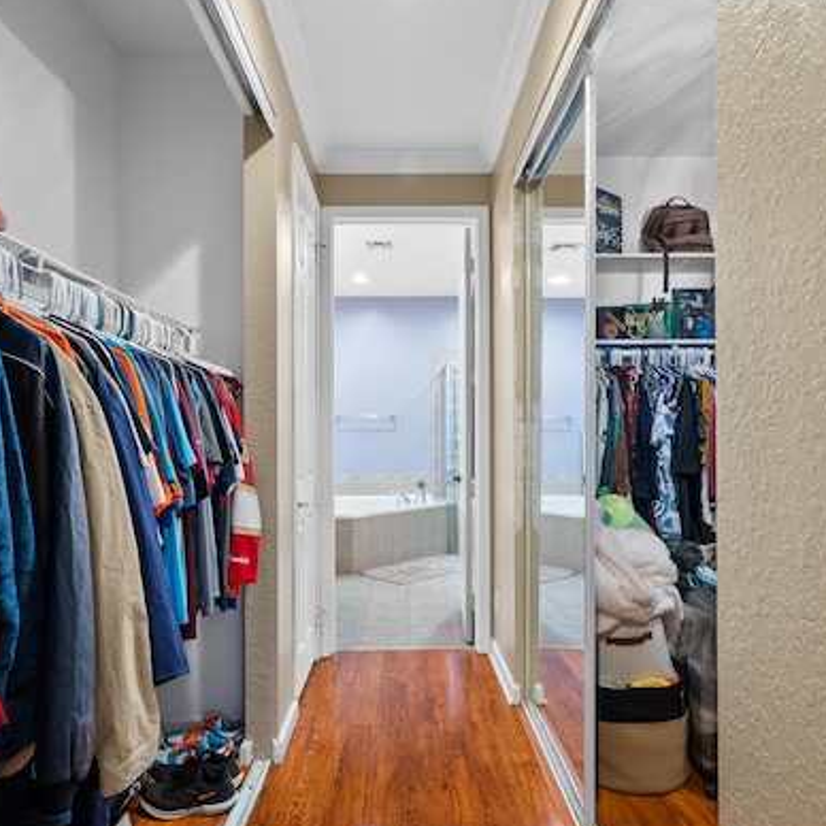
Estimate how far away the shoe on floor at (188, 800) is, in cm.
199.4
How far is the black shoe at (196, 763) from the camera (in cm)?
203.7
